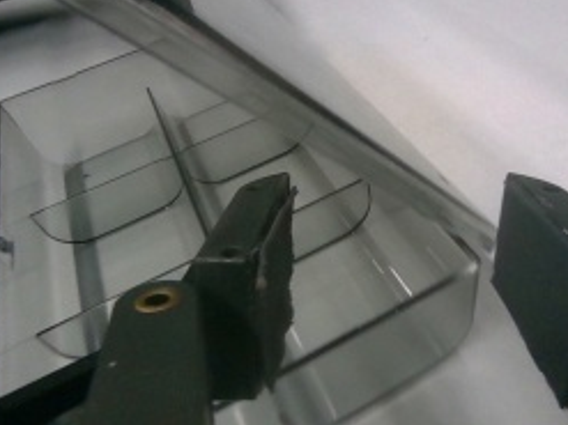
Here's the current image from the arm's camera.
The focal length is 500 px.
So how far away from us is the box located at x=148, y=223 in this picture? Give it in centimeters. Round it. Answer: It's about 22 centimeters away.
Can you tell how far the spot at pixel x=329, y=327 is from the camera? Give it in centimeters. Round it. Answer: It's about 17 centimeters away.
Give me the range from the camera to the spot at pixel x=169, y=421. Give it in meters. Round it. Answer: 0.05 meters, roughly.
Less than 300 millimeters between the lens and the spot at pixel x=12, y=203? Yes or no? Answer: yes
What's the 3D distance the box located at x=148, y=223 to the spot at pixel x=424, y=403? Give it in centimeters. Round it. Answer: The distance is about 14 centimeters.
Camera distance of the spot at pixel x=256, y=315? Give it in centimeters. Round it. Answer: 8 centimeters, roughly.
